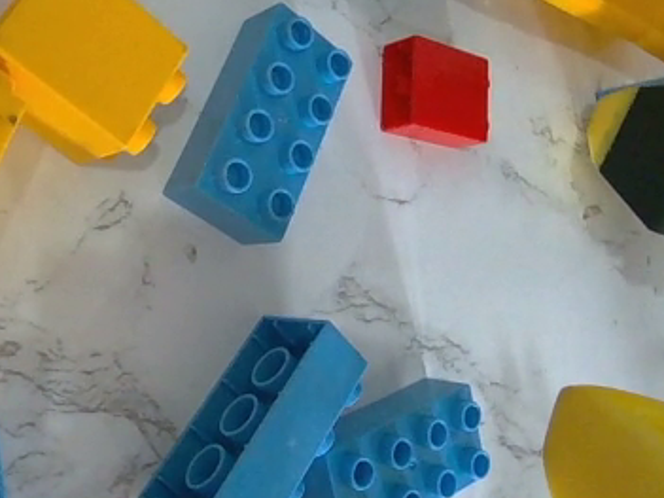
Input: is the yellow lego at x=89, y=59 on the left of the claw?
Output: Yes.
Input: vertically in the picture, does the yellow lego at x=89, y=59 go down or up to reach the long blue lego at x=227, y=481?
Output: down
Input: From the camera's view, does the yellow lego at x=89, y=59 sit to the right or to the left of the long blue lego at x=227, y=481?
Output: left
